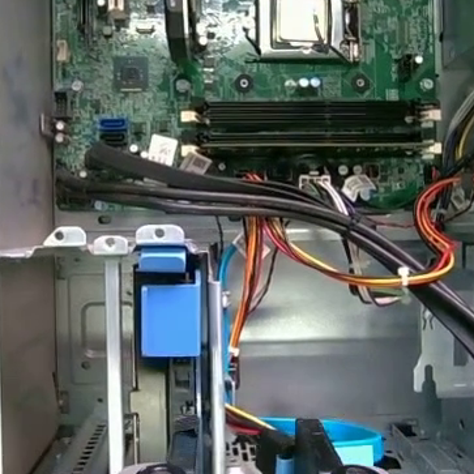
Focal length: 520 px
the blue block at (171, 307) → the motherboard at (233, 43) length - 205 millimeters.
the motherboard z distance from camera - 327 millimeters.
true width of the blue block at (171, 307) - 22 millimeters.
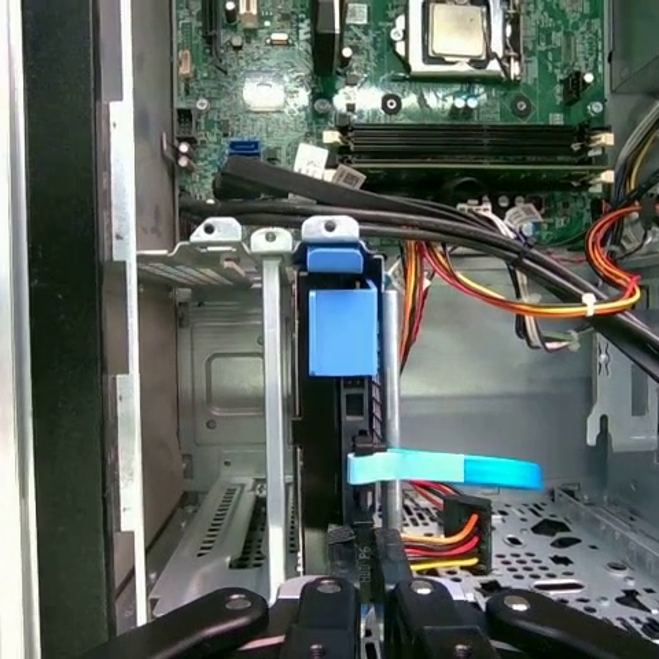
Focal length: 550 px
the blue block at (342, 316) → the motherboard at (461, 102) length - 196 millimeters.
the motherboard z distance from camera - 300 millimeters.
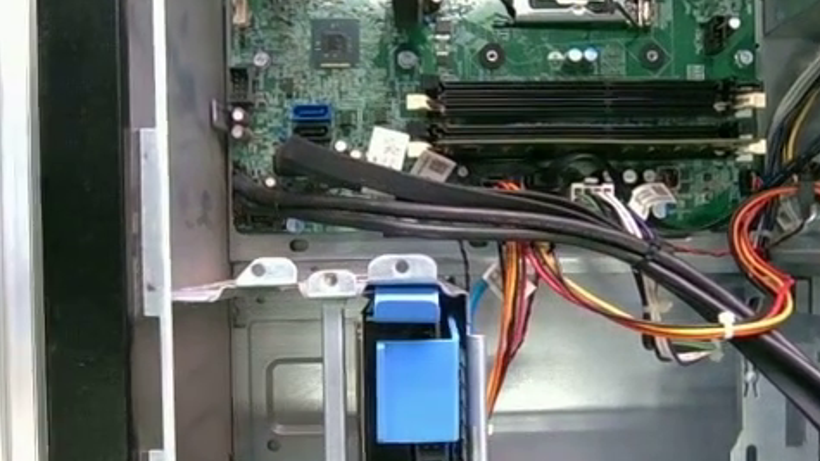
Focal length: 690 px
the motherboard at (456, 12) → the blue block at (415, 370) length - 200 millimeters.
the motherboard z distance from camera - 312 millimeters.
